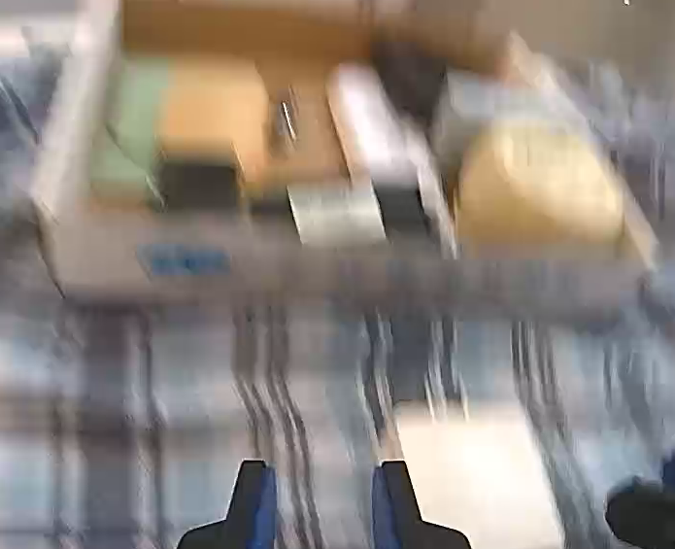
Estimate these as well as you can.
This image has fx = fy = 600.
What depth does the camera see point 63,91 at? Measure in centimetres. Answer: 20.4
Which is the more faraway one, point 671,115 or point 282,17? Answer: point 671,115
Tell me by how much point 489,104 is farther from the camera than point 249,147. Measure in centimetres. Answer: 3.7
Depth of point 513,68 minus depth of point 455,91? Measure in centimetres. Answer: 6.8
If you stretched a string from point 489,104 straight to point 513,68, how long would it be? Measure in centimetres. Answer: 8.8
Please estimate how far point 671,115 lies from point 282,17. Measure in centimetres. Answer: 30.2
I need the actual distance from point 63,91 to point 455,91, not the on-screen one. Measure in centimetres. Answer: 17.2
